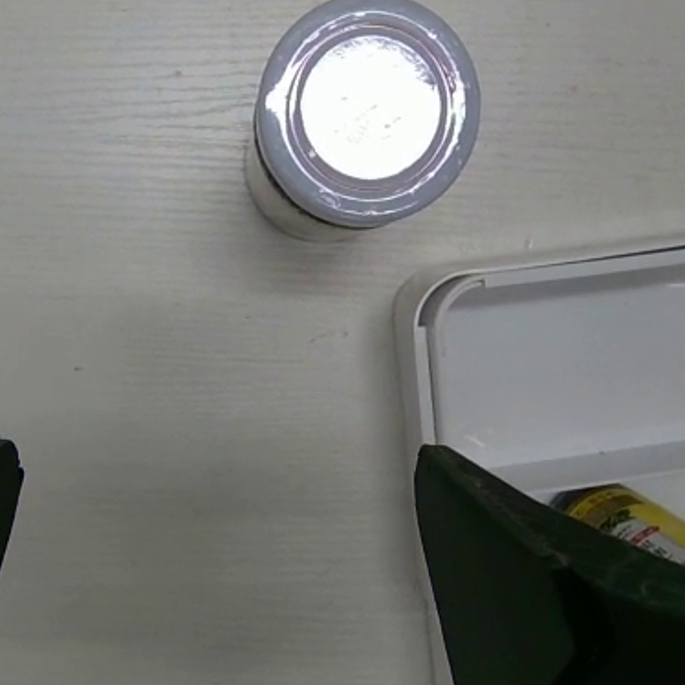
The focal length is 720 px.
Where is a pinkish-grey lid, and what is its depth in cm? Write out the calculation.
Pixel: (369, 101)
Opposite edges: (286, 191), (449, 28)
Size in pixels = √((449 - 286)² + (191 - 28)²) = 231 px
True size ≈ 6.1 cm
Distance from the camera = focal length × true size / size in pixels = 720 × 6.1 / 231 = 19.0 cm
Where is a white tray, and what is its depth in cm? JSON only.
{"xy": [665, 370], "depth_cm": 29.4}
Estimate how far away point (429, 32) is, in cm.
19.2
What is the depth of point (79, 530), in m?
0.306
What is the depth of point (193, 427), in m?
0.301
